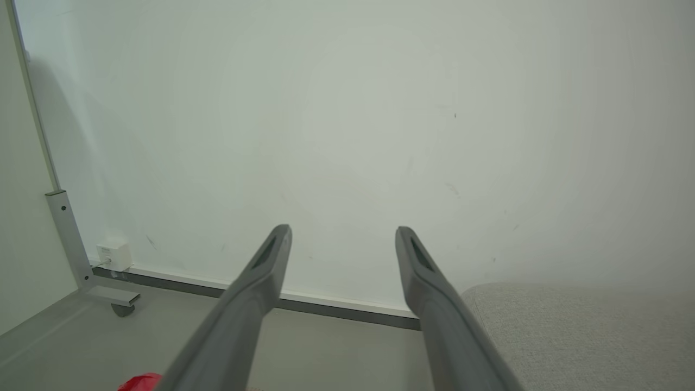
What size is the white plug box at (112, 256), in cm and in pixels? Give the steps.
Real size ≈ 9.8 cm
Edges: (99, 258), (130, 254)
Size in pixels = √((130 − 99)² + (258 − 254)²) = 31 px
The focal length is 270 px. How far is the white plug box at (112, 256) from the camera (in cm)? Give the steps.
Distance = focal length × real size / size in pixels = 270 × 9.8 / 31 = 85.4 cm
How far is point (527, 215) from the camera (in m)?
0.617
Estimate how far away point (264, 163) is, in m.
0.694
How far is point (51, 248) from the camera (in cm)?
68.4
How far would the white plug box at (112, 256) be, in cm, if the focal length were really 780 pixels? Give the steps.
Distance = focal length × real size / size in pixels = 780 × 9.8 / 31 = 246.6 cm
